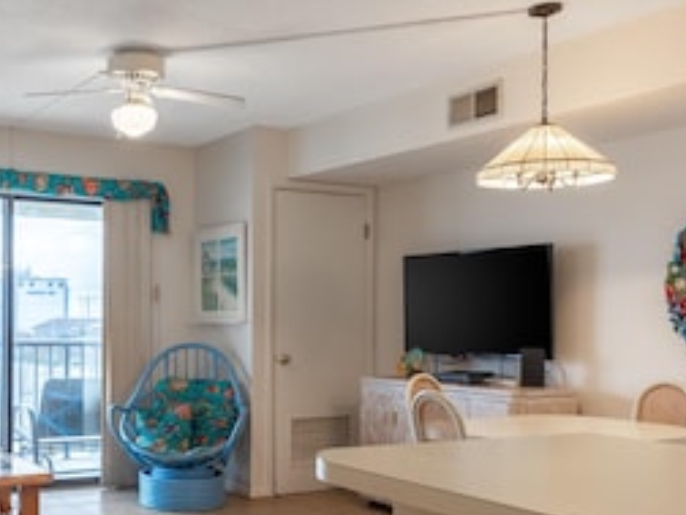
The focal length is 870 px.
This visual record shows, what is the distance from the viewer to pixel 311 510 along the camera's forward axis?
17.5ft

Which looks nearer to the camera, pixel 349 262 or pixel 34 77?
pixel 34 77

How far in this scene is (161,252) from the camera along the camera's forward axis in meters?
6.11

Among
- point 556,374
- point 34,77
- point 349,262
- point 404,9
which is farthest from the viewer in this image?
point 349,262

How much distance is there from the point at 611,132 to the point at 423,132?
0.89m

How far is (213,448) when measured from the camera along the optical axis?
5331mm

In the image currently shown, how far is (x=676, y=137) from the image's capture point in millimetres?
4671

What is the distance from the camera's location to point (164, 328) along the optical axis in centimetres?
608

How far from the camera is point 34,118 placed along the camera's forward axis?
5232 mm

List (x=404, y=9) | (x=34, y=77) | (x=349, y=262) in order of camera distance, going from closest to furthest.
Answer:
(x=404, y=9)
(x=34, y=77)
(x=349, y=262)

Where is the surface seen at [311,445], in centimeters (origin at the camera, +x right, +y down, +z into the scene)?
(-23, 128, 592)

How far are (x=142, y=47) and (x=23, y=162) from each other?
1998mm

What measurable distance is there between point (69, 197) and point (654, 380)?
364cm

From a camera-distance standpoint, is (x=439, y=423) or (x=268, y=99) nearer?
(x=439, y=423)

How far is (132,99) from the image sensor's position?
3.88 meters

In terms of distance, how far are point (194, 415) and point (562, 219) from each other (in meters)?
2.51

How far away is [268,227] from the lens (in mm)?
5712

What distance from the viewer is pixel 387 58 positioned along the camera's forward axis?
4337mm

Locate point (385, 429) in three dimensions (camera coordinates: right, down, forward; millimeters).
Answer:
(235, 1064, 5461)

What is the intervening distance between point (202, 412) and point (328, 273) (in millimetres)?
1267

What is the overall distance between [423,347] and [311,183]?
4.31 feet

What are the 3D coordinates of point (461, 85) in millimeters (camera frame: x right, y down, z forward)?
(553, -849, 4665)
